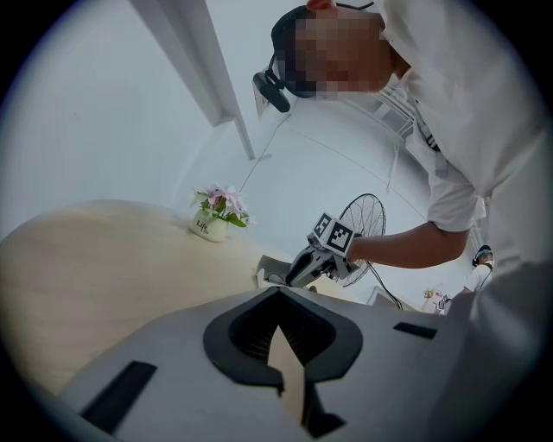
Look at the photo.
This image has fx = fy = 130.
**What's the depth to the spot at 376,192 (meters)? Answer in JSON.**
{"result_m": 1.59}

**Estimate depth: the spot at 179,260. Use meters. Answer in JSON.**
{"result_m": 0.23}

**the spot at 282,168 further than 0.89 m from cam
Answer in JSON.**
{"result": true}

**How far is the spot at 359,125 from me, looking through this camera (meters)? Answer in JSON.**
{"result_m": 1.62}

**The spot at 320,104 — depth (meters)? Answer in JSON.**
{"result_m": 1.60}

**Looking at this photo, what's the depth of the spot at 200,161 (meters)? Answer in JSON.**
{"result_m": 0.86}

**Tell me how far into the scene the spot at 283,199 sits, measured from the camera. Use meters. Answer in JSON.**
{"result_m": 1.56}

